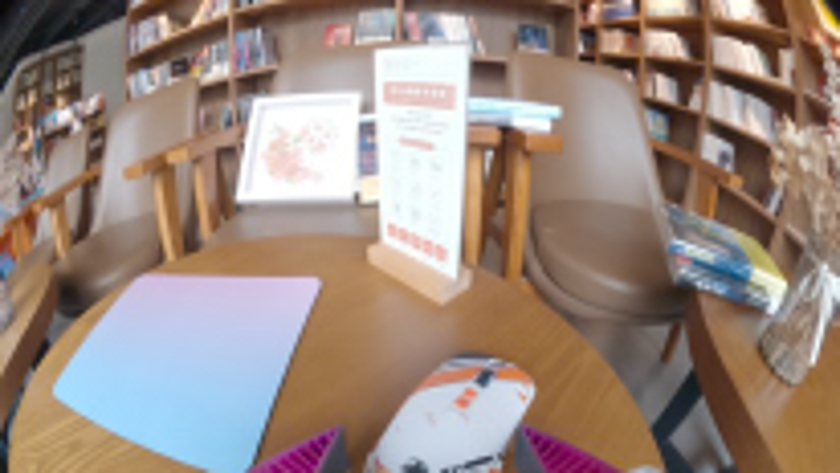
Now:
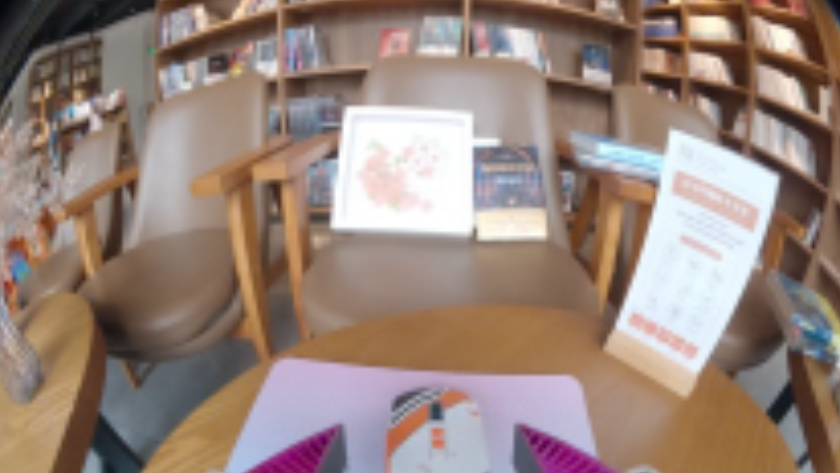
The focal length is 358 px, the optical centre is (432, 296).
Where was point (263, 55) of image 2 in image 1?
[217, 57]
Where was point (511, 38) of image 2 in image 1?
[442, 24]
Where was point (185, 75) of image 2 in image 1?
[150, 79]
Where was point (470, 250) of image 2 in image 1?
[354, 212]
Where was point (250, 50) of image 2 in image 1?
[206, 54]
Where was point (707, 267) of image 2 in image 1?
[425, 160]
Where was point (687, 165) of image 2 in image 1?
[389, 73]
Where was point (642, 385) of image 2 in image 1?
[391, 289]
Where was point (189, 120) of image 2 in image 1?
[141, 120]
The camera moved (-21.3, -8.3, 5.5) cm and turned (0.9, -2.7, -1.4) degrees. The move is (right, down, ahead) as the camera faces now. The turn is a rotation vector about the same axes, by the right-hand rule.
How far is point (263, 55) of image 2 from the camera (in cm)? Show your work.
Same point in image 1: (217, 57)
Lens distortion: too large to triangulate
Depth ~ 130.4 cm
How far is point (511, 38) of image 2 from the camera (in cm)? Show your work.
Same point in image 1: (442, 24)
Lens distortion: too large to triangulate
Depth ~ 125.7 cm
